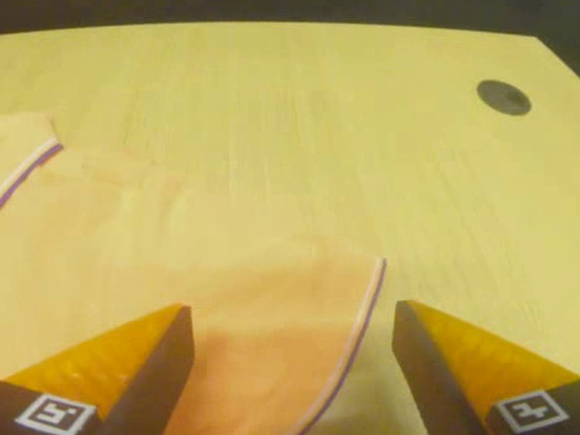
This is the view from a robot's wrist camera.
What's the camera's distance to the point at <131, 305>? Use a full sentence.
The point at <131, 305> has a depth from the camera of 7.4 in.
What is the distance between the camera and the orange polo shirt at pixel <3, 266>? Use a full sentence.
Measured from the camera, the orange polo shirt at pixel <3, 266> is 7.5 in away.
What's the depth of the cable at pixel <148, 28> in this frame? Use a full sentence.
This image doesn't seem to have a cable in it.
